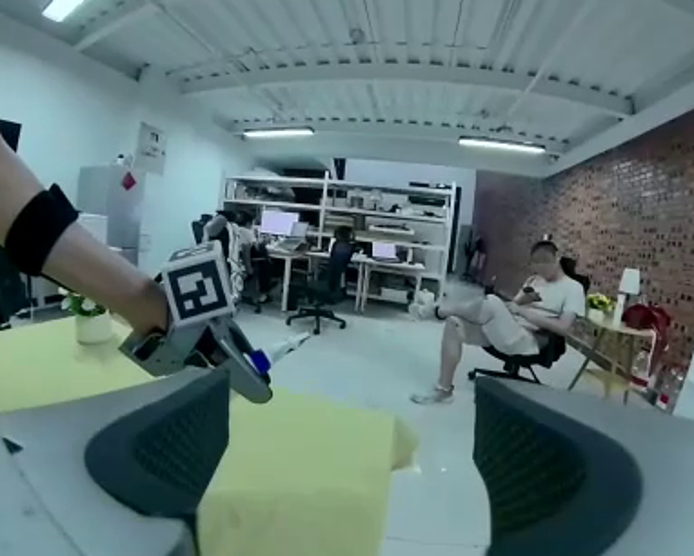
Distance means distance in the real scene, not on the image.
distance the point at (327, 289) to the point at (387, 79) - 2.3 metres
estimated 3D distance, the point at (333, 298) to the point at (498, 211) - 5.5 metres
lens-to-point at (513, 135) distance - 3.4 metres
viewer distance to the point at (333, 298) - 2.8 metres
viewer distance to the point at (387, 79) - 2.3 metres
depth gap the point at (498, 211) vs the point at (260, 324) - 3.3 metres
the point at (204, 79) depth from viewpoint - 2.8 metres
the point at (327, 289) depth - 2.8 metres
